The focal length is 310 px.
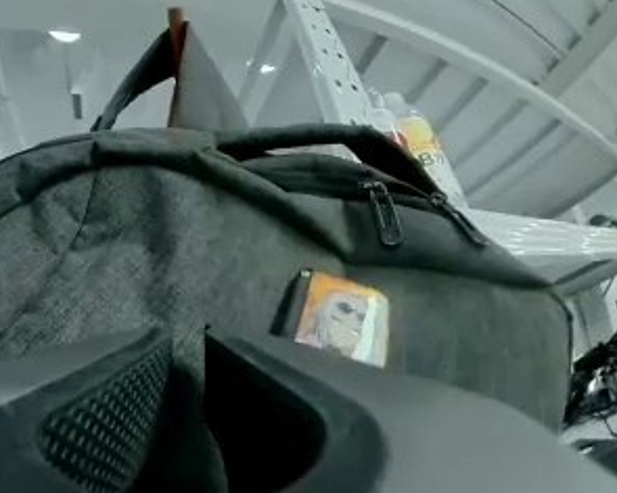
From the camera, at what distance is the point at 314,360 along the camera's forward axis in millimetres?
92

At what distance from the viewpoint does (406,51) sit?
1.917ft

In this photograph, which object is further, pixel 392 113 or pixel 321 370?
pixel 392 113

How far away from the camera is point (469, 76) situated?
2.230 feet

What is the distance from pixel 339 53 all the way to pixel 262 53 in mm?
298

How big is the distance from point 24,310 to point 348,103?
0.316 metres

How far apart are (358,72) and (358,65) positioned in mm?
18

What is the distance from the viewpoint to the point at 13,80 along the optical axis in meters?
2.210

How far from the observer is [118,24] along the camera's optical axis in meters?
0.922

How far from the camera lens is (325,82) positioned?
315 millimetres

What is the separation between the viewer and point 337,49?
355 mm

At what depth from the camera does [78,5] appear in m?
0.777

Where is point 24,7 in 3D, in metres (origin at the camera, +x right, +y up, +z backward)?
(-1.101, 0.949, -0.675)

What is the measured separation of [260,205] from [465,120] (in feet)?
2.880

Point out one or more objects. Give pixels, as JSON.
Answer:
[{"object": "small orange label", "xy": [339, 310]}]

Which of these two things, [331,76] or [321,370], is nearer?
[321,370]

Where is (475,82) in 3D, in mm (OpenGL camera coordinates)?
(422, 354, -703)
